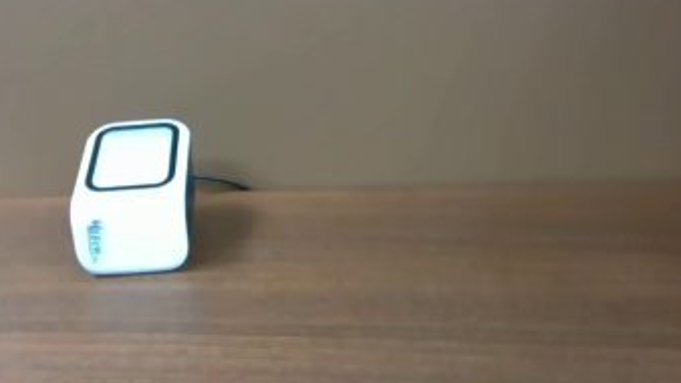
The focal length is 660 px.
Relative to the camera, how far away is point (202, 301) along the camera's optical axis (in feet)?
1.523

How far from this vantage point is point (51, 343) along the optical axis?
42.1cm

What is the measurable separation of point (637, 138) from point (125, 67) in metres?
0.473

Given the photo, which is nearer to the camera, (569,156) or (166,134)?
(166,134)

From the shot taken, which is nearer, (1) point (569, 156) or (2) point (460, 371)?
(2) point (460, 371)

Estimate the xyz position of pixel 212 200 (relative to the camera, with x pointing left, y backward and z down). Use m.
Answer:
(0.125, -0.623, 0.009)

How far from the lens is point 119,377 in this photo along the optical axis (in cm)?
38.7

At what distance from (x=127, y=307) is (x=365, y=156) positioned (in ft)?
0.891

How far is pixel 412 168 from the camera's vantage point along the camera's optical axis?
63.4cm

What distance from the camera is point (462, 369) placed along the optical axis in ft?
1.291

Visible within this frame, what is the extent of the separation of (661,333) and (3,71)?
58.5 cm

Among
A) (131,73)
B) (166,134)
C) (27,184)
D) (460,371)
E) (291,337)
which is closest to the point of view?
(460,371)

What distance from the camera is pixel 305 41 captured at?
585mm

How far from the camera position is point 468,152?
2.056 ft

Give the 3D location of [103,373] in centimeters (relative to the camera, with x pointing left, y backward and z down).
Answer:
(14.8, -39.2, 11.4)

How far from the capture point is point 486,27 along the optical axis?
57.8 centimetres

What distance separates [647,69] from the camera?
592 millimetres

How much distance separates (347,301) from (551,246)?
176 mm

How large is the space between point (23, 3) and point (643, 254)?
0.562 meters

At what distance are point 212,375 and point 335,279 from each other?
13.3cm

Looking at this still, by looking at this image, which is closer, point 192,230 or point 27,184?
point 192,230

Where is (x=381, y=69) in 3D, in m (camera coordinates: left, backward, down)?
(-0.035, -0.595, -0.109)

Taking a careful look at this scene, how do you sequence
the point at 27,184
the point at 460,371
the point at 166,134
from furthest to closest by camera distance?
1. the point at 27,184
2. the point at 166,134
3. the point at 460,371
